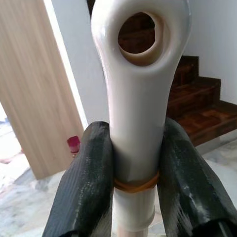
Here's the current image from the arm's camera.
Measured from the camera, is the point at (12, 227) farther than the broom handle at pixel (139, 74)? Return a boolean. True
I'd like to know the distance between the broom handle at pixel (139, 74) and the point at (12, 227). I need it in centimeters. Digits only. 135.4
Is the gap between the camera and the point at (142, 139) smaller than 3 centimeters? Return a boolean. False
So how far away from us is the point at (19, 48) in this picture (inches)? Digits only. 44.9
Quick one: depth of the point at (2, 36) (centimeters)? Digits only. 109.4
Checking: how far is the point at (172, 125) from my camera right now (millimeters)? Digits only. 86
